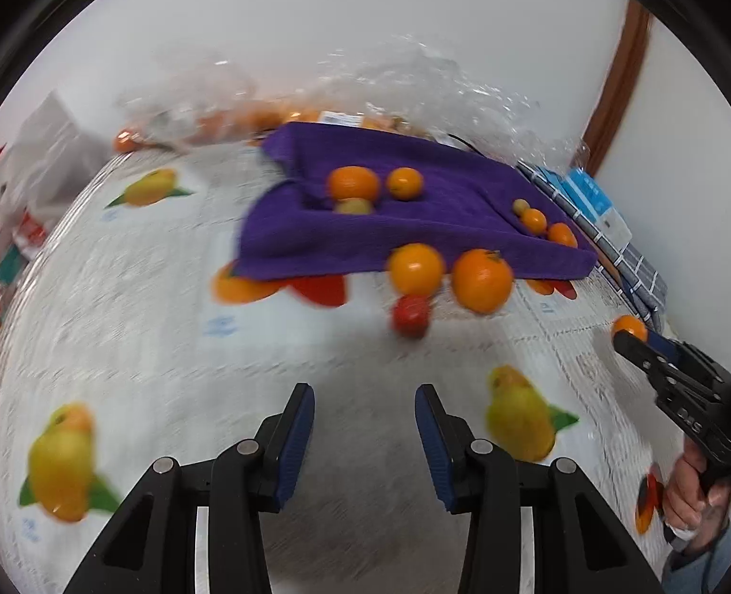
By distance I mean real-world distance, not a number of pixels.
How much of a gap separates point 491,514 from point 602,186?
2.785 ft

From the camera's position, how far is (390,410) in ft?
0.426

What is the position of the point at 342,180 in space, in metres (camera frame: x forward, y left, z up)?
(0.213, 0.017, 0.090)

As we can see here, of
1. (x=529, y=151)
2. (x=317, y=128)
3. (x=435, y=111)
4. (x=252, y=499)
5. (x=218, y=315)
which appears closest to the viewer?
(x=252, y=499)

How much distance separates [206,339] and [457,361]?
137 millimetres

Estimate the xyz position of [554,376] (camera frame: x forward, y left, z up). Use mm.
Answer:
(167, -131, -53)

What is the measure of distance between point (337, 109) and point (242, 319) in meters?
0.355

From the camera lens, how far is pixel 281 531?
81 millimetres

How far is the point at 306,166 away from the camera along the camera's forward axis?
0.265 metres

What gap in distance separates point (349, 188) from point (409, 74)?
0.342 m

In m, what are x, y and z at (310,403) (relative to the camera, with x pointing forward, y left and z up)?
(0.105, 0.021, -0.040)

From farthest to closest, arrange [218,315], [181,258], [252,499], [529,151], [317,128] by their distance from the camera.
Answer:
[529,151], [317,128], [181,258], [218,315], [252,499]

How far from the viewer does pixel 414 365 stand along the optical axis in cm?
15.0

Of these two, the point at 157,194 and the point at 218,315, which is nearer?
the point at 218,315

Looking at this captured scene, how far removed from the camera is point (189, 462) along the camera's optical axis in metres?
0.090

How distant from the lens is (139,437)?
0.089m

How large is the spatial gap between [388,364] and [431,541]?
0.090 m

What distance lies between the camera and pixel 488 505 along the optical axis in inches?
1.99

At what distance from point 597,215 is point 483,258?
0.350 m

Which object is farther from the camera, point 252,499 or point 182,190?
point 182,190

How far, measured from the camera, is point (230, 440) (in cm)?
10.3

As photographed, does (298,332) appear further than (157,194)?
No

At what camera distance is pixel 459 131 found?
1.343 feet
